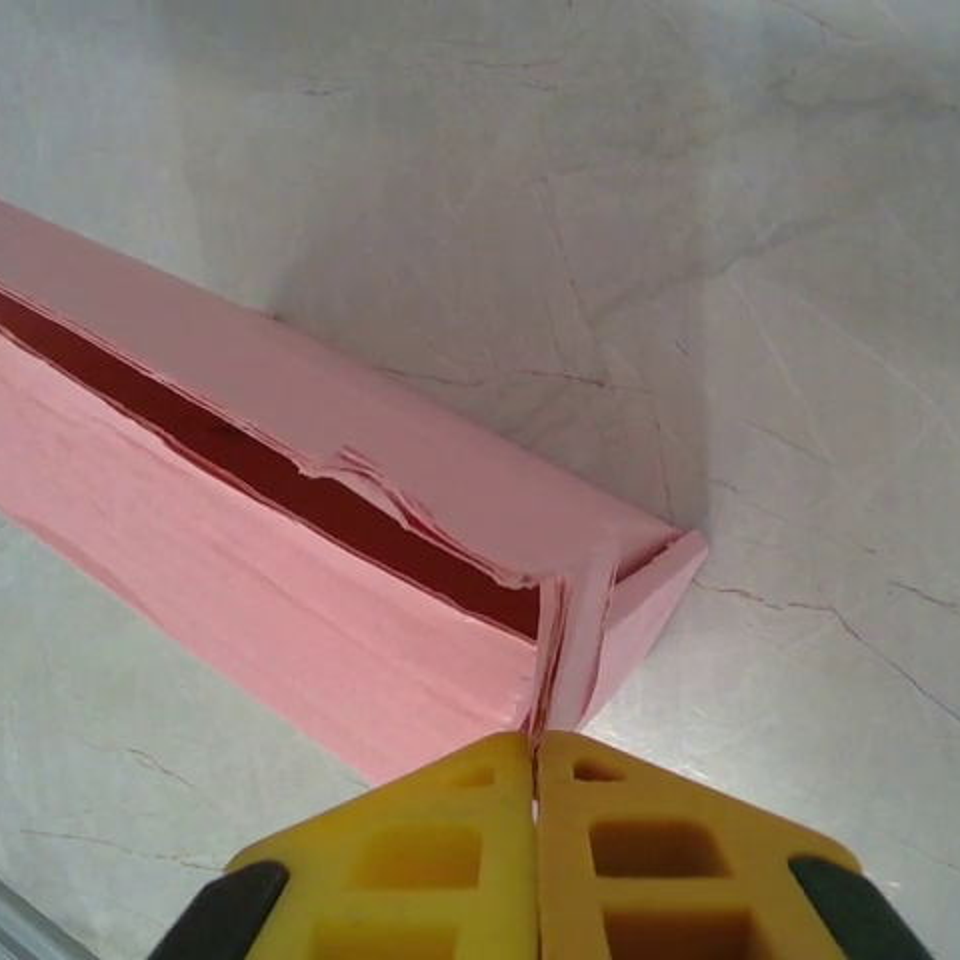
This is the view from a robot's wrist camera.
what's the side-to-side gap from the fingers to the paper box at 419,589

left 1.7 centimetres

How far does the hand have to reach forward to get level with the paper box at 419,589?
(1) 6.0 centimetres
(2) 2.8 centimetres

2

